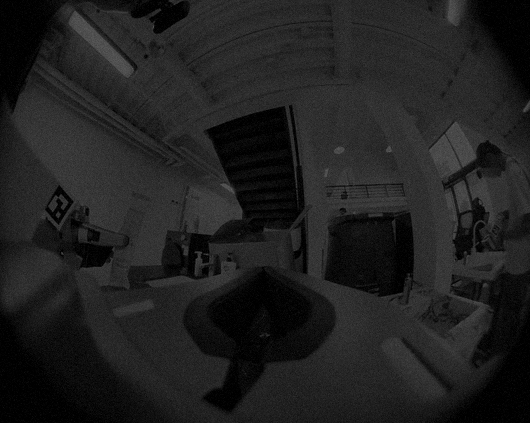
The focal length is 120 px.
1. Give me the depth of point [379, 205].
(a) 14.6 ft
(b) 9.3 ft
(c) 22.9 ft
(a) 14.6 ft
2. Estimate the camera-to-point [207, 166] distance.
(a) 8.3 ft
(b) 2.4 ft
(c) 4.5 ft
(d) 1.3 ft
(a) 8.3 ft
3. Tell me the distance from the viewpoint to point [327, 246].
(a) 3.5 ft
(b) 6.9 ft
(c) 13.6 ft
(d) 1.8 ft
(a) 3.5 ft
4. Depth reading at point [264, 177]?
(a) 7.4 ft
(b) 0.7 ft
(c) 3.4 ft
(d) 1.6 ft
(a) 7.4 ft
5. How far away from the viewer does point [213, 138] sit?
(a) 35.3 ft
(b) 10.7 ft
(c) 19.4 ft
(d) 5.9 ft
(d) 5.9 ft
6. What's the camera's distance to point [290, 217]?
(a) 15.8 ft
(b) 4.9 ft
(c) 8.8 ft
(c) 8.8 ft
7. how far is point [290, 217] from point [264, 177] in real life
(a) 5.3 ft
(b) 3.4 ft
(b) 3.4 ft
